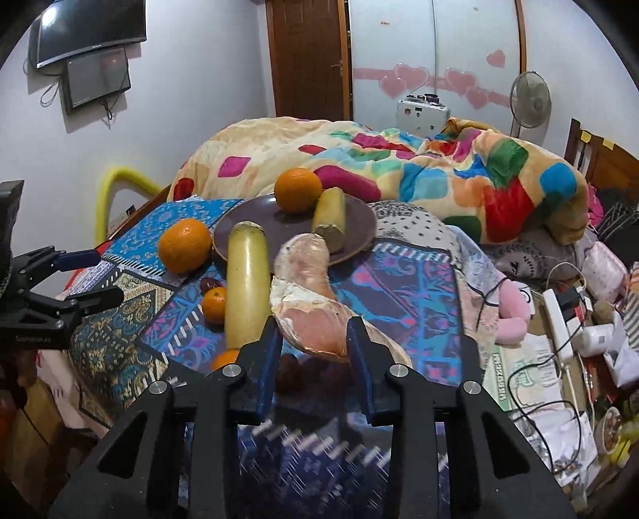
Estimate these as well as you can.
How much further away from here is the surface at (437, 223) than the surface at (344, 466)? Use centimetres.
19.4
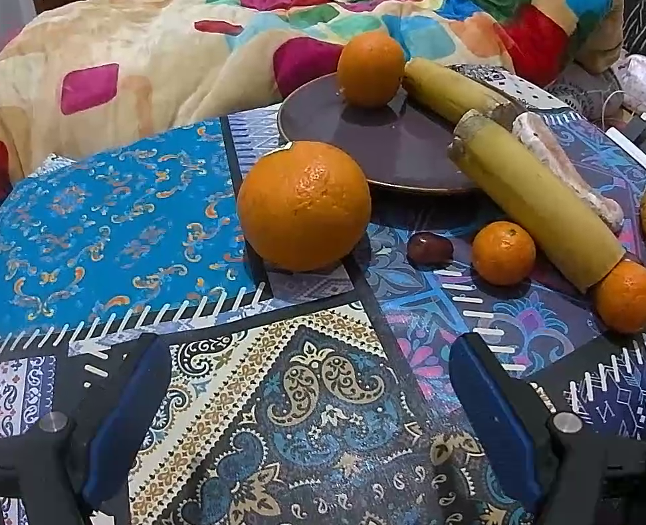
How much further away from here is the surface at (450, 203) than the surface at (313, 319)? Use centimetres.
5.0
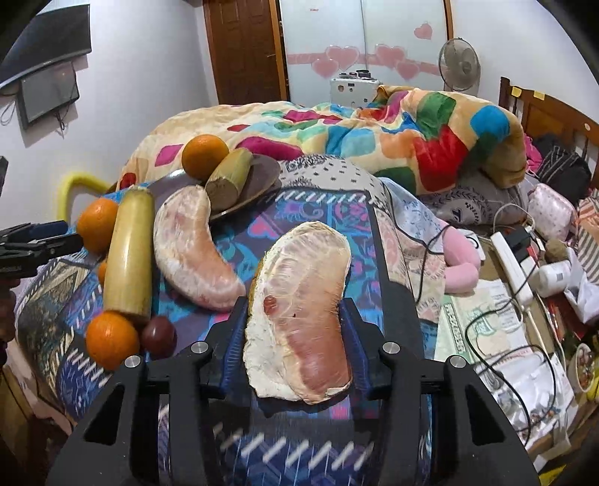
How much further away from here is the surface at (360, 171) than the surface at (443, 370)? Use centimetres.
20.8
